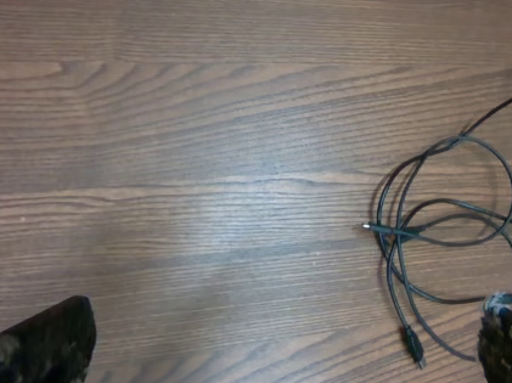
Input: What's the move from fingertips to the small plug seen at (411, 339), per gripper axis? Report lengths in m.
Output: 0.124 m right; 0.257 m down; 0.226 m forward
